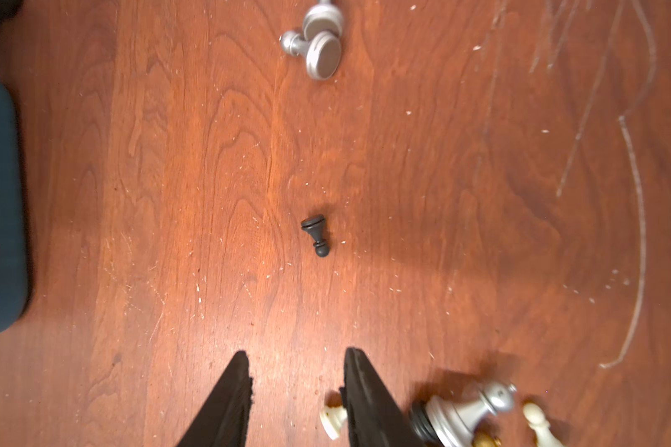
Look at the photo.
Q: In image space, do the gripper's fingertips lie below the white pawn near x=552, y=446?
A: No.
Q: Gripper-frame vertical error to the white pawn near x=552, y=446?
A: 2.5 inches down.
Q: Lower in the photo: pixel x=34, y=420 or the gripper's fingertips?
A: Pixel x=34, y=420.
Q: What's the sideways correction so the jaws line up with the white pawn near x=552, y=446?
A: 4.6 inches to the right.
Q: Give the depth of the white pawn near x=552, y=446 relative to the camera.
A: Approximately 5.2 inches.
